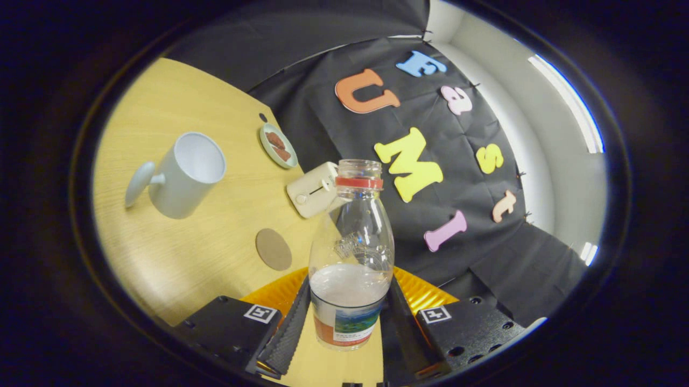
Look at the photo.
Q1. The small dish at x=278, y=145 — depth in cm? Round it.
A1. Approx. 61 centimetres

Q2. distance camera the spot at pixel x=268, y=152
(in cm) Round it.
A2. Approx. 51 centimetres

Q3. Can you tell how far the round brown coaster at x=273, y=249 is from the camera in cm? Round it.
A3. Approx. 32 centimetres

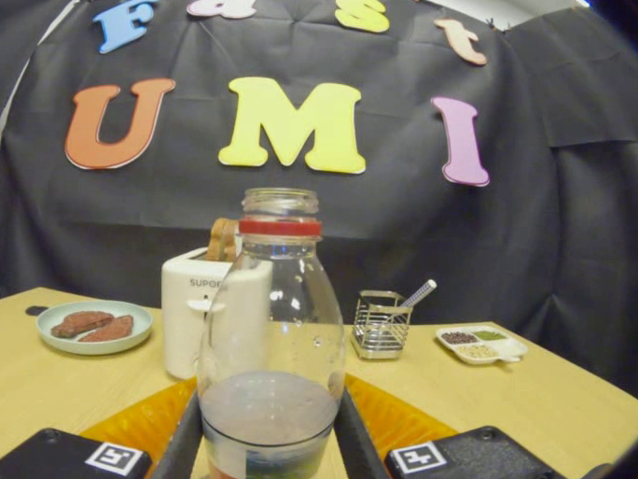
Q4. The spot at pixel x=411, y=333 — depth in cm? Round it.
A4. Approx. 52 centimetres

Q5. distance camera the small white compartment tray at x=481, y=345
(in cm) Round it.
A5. Approx. 45 centimetres

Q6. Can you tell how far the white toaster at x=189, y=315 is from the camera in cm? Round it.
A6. Approx. 28 centimetres

